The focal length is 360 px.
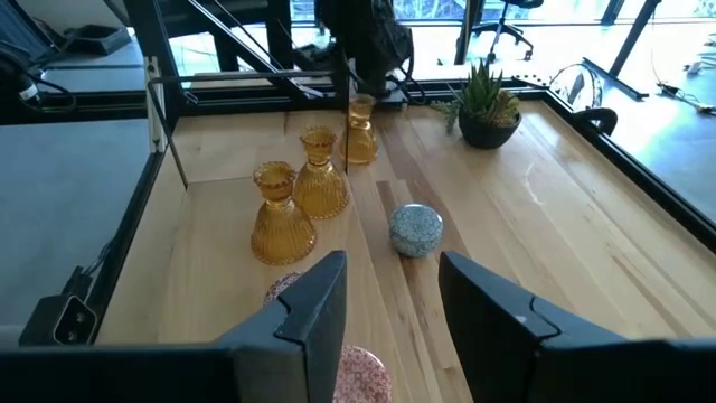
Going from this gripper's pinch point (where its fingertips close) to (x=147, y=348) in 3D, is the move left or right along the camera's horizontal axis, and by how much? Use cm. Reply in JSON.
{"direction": "left", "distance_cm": 3.2}

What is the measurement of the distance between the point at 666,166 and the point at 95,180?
3138 millimetres

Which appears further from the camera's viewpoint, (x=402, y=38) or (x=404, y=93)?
(x=404, y=93)

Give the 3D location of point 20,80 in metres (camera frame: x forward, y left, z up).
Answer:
(0.595, 0.573, 0.202)

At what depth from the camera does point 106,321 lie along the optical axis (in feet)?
1.18

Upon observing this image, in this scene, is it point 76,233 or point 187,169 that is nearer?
point 187,169

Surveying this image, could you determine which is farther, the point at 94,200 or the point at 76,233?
the point at 94,200

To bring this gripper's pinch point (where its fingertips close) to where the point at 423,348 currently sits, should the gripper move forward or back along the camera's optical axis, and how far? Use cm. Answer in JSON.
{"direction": "forward", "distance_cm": 24.7}

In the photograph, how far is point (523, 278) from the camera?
0.42 m

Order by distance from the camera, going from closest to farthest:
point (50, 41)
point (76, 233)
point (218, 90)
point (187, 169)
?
point (187, 169) → point (218, 90) → point (76, 233) → point (50, 41)

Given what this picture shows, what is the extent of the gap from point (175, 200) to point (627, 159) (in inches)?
27.61

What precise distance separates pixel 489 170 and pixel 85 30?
3961mm

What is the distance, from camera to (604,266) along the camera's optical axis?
44.1 centimetres

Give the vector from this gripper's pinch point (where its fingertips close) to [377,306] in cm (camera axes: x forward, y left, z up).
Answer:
(23.0, -0.1, -7.9)

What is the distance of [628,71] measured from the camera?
311.8 centimetres

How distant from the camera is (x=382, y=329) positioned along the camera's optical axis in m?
0.32

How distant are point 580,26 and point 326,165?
4.65 meters

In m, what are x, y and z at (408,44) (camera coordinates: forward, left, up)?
(0.471, -0.057, 0.206)

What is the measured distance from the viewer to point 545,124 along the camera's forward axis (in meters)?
0.69

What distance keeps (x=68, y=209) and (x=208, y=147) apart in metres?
1.49

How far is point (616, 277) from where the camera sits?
43.2 cm

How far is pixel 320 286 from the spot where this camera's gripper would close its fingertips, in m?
0.04

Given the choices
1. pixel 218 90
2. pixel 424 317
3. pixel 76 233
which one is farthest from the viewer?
pixel 76 233

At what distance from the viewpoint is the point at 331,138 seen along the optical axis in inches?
15.31

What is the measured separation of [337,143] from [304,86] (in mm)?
187

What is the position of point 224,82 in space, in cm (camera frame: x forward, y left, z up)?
(72.3, 28.3, 24.0)

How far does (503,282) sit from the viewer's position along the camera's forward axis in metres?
0.08
